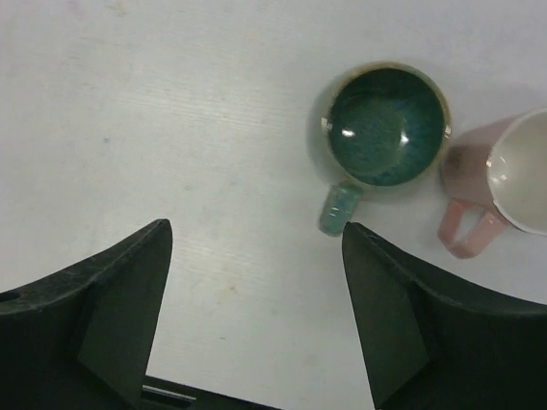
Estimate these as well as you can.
Going 3.8 inches along the direction the fingers point: short of the teal mug at (386,119) still? Answer yes or no.

Yes.

What advance is still needed to bring the fingertips level with the pink mug at (508,167)? Use inches. Tell me briefly.

4.1 inches ahead.

In the photo, does the teal mug at (386,119) appear to the left of the hand? Answer yes or no.

No.

Tell me which way, left or right, the TCP should go for the pink mug at (508,167). Tell me briefly.

Right, that's it.

